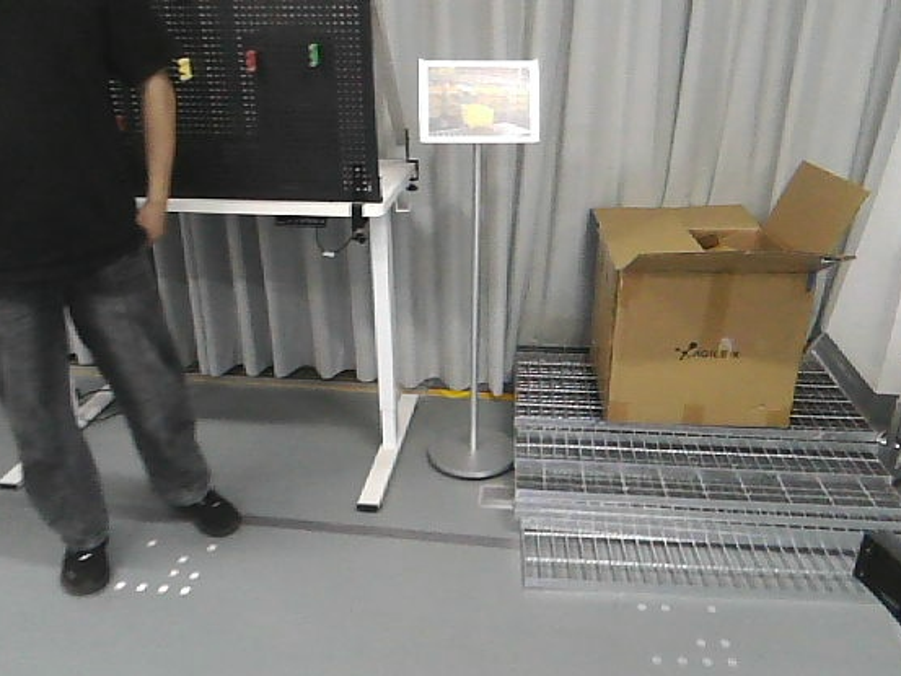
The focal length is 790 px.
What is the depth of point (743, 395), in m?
2.172
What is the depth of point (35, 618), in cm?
185.7
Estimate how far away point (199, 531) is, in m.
2.095
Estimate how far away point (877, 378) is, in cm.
256.7
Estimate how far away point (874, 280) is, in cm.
262.8
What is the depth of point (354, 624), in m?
1.820
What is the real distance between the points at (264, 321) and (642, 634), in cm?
174.2
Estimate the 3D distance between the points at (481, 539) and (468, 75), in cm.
119.3
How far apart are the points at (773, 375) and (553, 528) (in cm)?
74.7
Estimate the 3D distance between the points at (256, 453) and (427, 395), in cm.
64.3
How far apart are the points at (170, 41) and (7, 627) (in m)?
1.361
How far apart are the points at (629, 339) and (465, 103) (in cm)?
75.1
